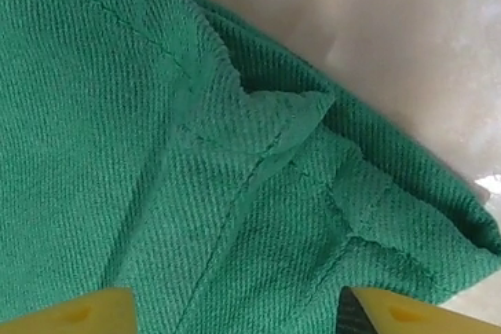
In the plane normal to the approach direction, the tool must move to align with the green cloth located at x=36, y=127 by 4.9 centimetres left and 1.2 centimetres up.
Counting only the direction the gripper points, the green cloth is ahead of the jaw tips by 4.7 centimetres.
